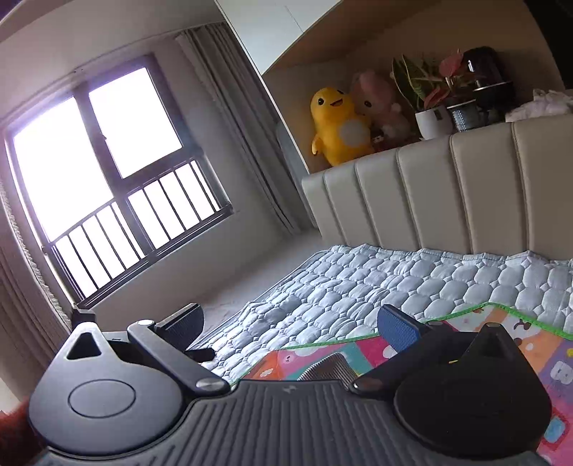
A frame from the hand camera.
Which lies at the greater depth: the surface at column 323, row 259 or the surface at column 205, row 207? Answer: The surface at column 205, row 207.
What's the 3D distance the surface at column 505, row 146 to the surface at column 205, row 207? Answer: 1824 mm.
Estimate the camera's range to the surface at column 372, row 284. Answer: 795 mm.
depth from camera for the surface at column 416, row 85 Answer: 790 mm.
Find the distance between the surface at column 243, row 202 and the camera. Answer: 1938 mm.
Which one is farther, camera-wise: the surface at column 505, row 146 or the surface at column 111, row 165? Answer: The surface at column 111, row 165.
how far is the surface at column 111, row 165 from the surface at column 323, row 259 in real life Answer: 1589 mm.
